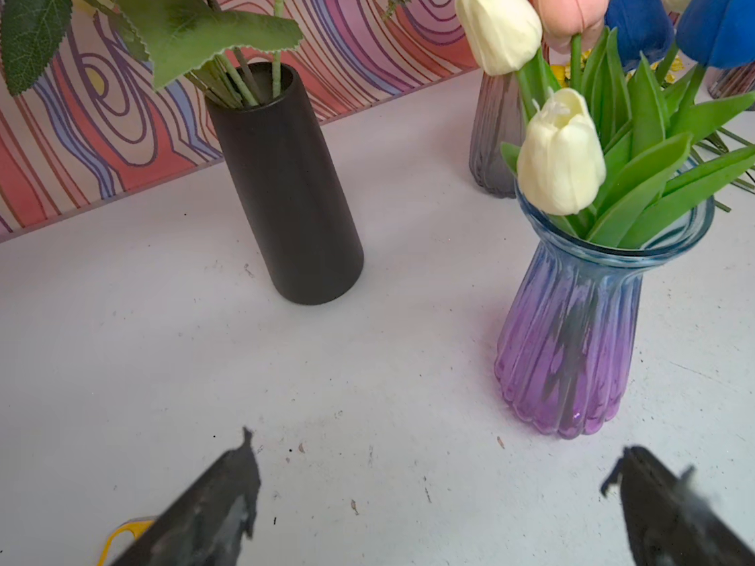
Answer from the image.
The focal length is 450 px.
Fill the blank with right or left so the sentence is correct for the camera view: 'The gripper is not to the ___ of the black vase at 270,137.'
A) right B) left

B) left

Trimming one side off the image so that the purple vase at 565,344 stays in, which side goes, the right or left?
A) left B) right

A) left

To pan the camera from the black vase at 270,137 toward the purple vase at 565,344, which way should it turn, left or right?
A) left B) right

B) right

